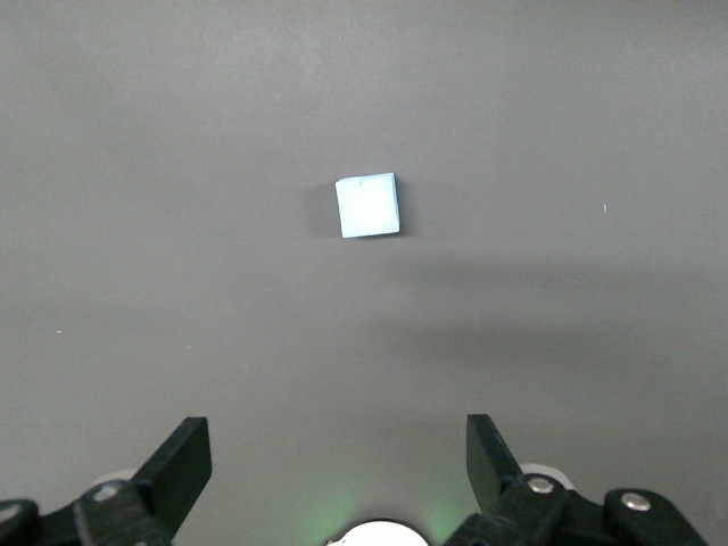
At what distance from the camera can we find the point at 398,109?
19.13 inches

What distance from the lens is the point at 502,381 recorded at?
570 millimetres

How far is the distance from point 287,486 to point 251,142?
483 mm

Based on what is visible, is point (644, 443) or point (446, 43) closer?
point (446, 43)

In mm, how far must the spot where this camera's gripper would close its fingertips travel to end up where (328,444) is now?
489

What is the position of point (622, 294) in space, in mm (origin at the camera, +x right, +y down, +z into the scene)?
(306, 19, 525)

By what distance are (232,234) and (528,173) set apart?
0.356 metres

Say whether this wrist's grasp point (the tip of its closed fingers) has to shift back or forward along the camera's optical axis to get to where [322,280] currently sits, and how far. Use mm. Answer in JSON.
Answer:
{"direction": "forward", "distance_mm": 386}

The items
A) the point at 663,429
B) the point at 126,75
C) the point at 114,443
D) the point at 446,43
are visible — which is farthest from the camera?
the point at 114,443

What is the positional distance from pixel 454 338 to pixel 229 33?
17.26 inches

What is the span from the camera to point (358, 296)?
1.813 feet

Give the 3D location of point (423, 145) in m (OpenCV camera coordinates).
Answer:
(0.063, -0.149, 0.495)

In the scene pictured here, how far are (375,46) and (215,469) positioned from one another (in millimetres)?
606

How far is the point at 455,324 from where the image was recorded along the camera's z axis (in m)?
0.553

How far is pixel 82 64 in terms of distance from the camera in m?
0.497

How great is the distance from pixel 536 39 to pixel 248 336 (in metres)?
0.482

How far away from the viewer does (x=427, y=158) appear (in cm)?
49.9

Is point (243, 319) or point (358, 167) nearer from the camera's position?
point (358, 167)

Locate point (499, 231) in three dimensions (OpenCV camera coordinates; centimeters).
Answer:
(15.5, -5.4, 51.5)

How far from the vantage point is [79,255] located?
0.565 meters

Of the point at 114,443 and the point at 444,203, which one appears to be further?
the point at 114,443

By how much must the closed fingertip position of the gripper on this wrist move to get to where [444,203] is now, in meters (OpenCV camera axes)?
(0.099, -0.149, 0.347)

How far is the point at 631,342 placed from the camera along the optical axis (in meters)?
0.542

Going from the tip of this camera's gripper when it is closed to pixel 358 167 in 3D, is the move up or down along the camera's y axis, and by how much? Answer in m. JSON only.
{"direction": "up", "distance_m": 0.189}

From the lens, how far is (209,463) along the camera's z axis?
15.6 cm

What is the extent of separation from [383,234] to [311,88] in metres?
0.183

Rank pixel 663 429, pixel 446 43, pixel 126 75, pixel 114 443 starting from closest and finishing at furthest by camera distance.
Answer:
1. pixel 446 43
2. pixel 126 75
3. pixel 663 429
4. pixel 114 443
